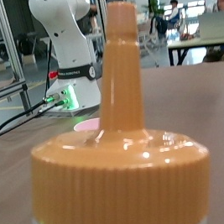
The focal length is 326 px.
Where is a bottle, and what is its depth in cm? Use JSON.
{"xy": [121, 216], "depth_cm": 7.3}
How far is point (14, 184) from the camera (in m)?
0.653
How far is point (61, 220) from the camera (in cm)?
7.5
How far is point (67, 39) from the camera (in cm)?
102.3
